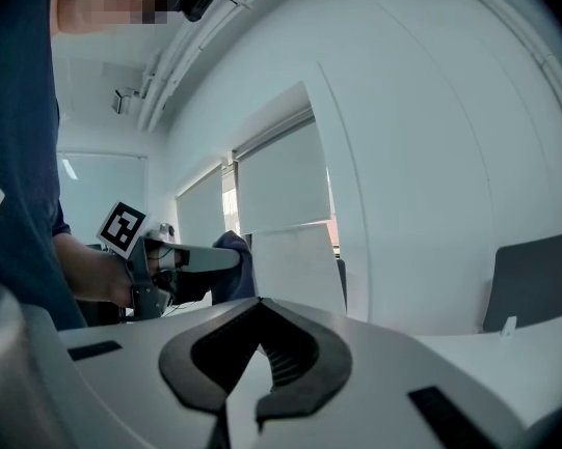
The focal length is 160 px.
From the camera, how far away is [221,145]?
3.312ft

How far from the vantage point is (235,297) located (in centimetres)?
20.0

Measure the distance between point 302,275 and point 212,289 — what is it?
0.137 metres

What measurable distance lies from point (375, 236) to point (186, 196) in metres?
1.922

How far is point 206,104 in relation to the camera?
1.106 meters

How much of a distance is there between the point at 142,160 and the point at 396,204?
2.692m

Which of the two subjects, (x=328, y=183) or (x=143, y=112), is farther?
(x=143, y=112)

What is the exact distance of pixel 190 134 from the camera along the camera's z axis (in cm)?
129.1

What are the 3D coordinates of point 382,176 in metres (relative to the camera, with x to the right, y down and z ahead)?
(0.332, -0.153, 0.458)

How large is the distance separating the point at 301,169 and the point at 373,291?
657mm

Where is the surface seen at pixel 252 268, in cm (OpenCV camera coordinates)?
(-3.9, 6.1, 21.2)

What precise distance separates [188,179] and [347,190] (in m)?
1.576

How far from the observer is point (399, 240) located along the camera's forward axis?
441 mm

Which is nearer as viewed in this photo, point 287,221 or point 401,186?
point 401,186

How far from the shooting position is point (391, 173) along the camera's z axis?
1.448 feet

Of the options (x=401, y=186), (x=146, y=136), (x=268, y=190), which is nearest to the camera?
(x=401, y=186)

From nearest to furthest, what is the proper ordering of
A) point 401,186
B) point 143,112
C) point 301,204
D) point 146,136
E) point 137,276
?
1. point 137,276
2. point 401,186
3. point 301,204
4. point 143,112
5. point 146,136

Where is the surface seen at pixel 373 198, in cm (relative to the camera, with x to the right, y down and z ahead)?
(30.5, -8.5, 48.0)

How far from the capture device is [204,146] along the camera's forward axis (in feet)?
3.633

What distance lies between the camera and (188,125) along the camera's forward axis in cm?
133.7

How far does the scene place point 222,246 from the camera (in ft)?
0.683

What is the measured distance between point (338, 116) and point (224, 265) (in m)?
0.634

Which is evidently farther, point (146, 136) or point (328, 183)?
point (146, 136)
